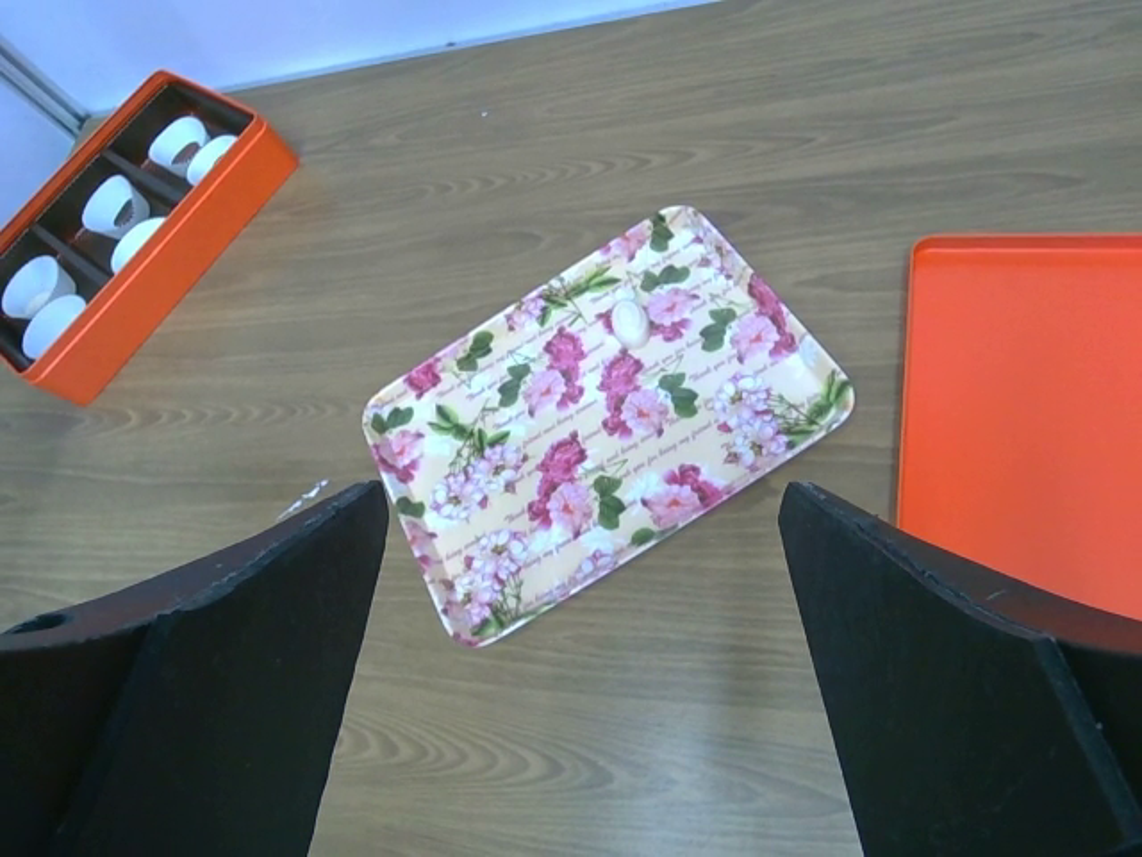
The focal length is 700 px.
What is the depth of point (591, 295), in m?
0.522
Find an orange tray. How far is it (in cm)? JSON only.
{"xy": [1021, 424], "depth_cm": 40.2}
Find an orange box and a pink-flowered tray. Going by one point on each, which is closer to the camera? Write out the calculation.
Orange box: at (129, 302), depth ≈ 62.6 cm
Pink-flowered tray: at (545, 450), depth ≈ 48.2 cm
Comparison: 48.2 < 62.6
Closer to the camera: pink-flowered tray
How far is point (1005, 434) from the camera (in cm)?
40.2
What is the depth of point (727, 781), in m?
0.378
